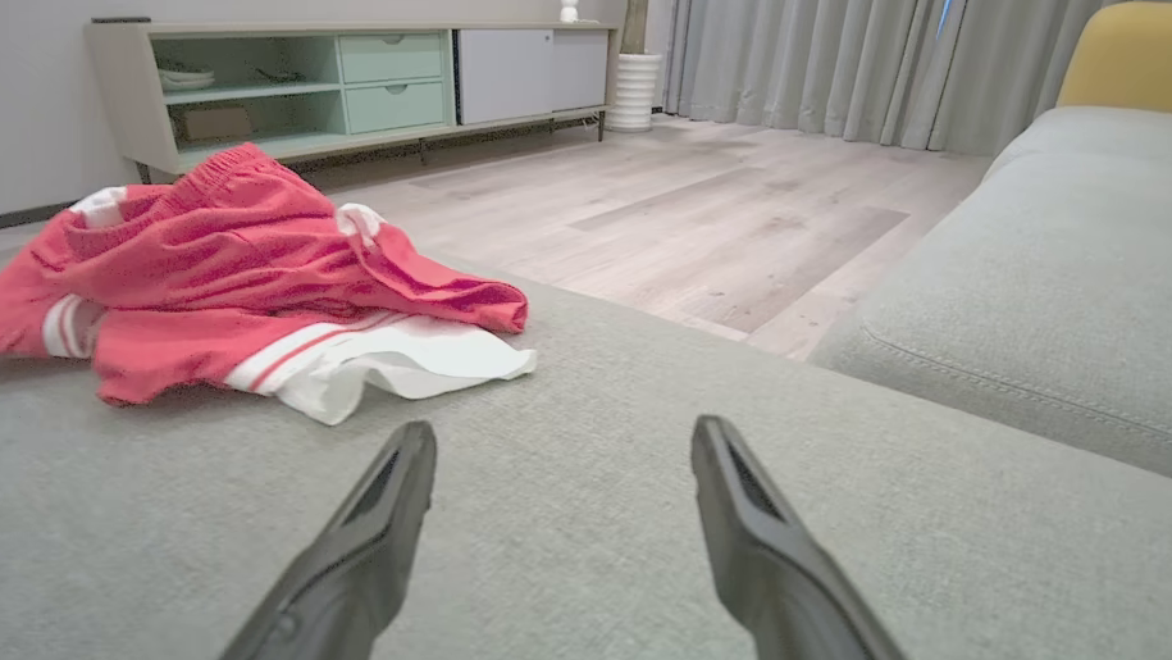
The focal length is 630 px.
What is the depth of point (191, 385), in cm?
29.0
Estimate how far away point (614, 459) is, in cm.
26.2
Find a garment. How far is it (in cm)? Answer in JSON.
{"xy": [213, 281], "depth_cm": 31.9}
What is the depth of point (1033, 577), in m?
0.210
